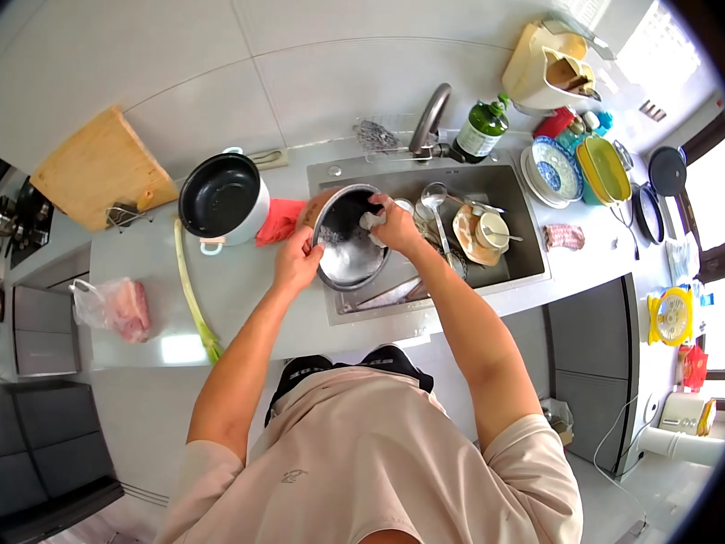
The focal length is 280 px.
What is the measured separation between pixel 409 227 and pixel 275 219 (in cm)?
35.5

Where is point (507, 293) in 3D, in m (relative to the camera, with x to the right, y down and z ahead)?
(0.401, 0.059, 0.692)

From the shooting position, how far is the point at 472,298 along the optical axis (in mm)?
393

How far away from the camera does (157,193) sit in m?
0.595

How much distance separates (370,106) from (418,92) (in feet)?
0.501

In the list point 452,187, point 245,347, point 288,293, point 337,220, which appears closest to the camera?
point 245,347

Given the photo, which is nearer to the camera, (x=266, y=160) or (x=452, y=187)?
(x=266, y=160)

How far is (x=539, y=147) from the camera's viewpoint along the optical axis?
737 mm

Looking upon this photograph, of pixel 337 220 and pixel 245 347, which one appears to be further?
pixel 337 220

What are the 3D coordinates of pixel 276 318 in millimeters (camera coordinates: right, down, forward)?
(-135, 74, 423)

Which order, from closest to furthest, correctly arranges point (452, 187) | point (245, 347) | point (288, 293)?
point (245, 347) < point (288, 293) < point (452, 187)

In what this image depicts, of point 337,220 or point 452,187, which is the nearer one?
point 337,220

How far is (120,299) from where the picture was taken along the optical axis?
1.826 feet

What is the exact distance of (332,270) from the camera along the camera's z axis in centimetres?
65.2

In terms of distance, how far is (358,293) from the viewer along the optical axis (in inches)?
34.62

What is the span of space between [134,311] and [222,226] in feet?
1.205

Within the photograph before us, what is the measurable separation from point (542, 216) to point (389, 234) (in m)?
0.695

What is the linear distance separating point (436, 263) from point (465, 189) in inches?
25.53

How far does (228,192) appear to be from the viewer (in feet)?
2.203

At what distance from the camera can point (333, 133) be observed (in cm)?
73.5

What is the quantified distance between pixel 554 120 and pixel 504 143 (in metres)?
0.224

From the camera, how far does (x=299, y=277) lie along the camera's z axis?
0.455m

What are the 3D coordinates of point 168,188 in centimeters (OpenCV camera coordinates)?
(-52.1, -23.2, 59.7)
